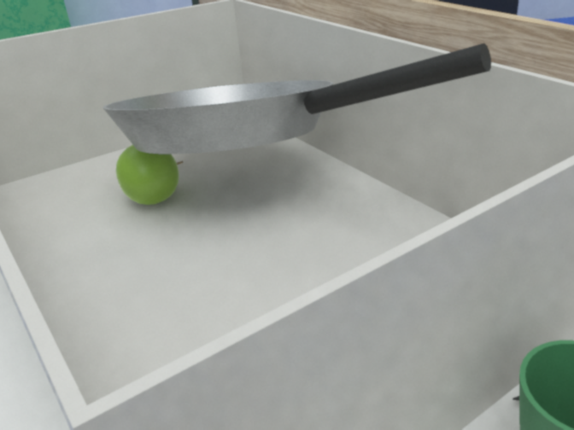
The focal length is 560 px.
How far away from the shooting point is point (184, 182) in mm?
689

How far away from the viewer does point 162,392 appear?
7.77 inches

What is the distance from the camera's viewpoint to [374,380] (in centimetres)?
27.4

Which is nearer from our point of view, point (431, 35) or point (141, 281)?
point (141, 281)

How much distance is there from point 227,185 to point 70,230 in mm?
179

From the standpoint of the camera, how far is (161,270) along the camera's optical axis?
0.536 meters

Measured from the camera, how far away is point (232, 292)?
0.500 metres

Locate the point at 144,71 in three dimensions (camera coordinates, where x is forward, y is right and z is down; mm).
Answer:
(762, -190, -193)

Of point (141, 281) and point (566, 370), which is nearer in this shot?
point (566, 370)

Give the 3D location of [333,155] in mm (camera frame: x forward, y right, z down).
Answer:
(717, 60, -76)

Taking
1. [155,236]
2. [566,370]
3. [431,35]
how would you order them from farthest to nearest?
[431,35] > [155,236] > [566,370]

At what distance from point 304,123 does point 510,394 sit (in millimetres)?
307

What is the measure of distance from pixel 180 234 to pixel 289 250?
0.398 ft

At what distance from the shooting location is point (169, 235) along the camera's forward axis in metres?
0.587

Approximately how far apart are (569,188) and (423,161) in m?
0.269

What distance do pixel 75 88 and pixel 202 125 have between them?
303 millimetres

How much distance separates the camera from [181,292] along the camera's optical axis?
0.506m

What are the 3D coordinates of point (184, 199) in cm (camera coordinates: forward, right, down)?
(65.2, -11.7, -1.8)

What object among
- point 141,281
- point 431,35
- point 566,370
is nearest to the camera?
point 566,370

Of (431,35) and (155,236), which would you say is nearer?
(155,236)

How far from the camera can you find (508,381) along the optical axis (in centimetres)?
37.6

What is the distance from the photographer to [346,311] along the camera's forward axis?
239 millimetres

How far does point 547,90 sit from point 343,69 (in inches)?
10.22
